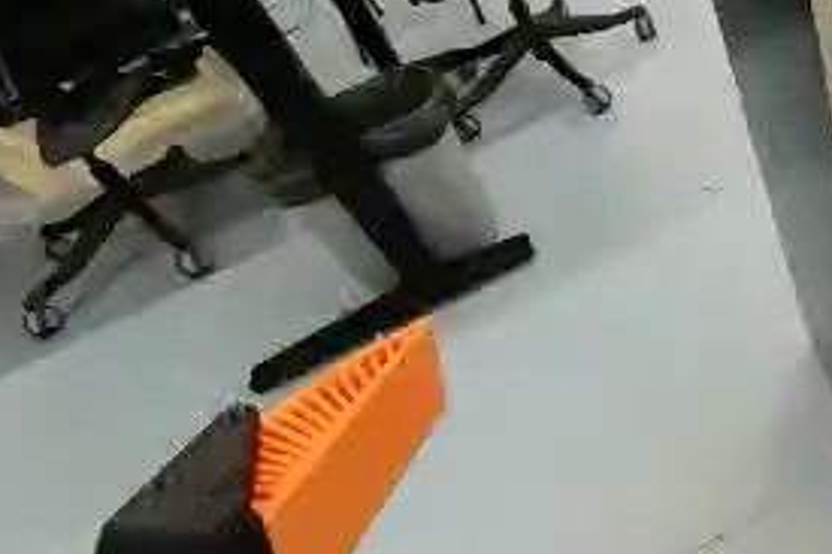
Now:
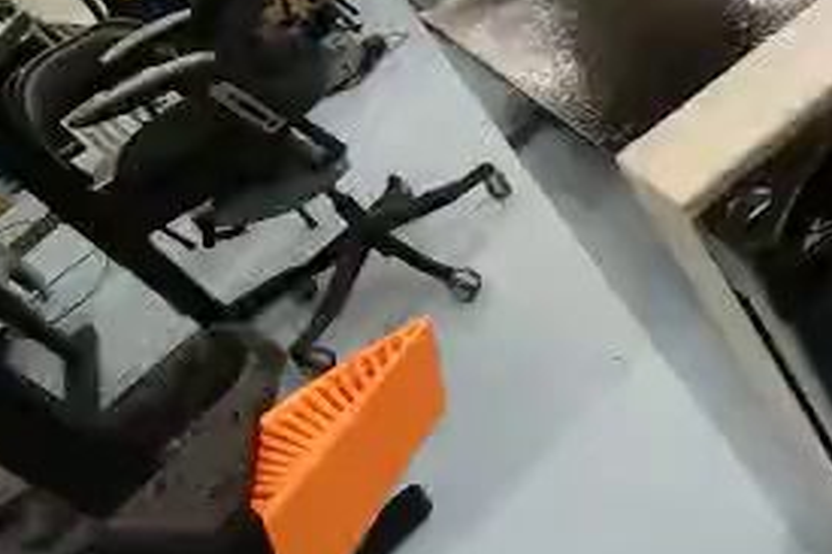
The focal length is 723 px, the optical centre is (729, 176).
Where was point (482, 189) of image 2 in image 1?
[631, 26]
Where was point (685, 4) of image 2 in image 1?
out of view
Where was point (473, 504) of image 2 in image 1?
[562, 269]
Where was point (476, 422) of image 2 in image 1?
[583, 206]
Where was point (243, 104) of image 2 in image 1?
out of view
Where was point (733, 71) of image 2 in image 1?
out of view
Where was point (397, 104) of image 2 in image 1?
out of view
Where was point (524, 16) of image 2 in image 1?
out of view
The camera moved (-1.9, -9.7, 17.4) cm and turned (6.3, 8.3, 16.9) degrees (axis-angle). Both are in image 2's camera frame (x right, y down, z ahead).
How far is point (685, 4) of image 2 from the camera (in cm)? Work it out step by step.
In image 1: out of view, so can't triangulate
Estimated depth ≈ 34.0 cm
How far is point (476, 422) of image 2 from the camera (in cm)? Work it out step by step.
In image 1: (583, 206)
Lens distortion: small
Corrected for the turn = (583, 206) rotated by (-6.3, -8.3, -16.9) degrees = (497, 348)
Disparity in y = 348 - 422 = -74 px
Pixels from centre = 348 - 176 = 172 px
Depth = (focal length · move down - pixels from centre · move ahead) / disparity = (723 · (-9.7) - 172 · 17.4) / (-74) = (-7013.1 - 2992.8) / (-74) = -10005.9 / (-74) = 135.2 cm
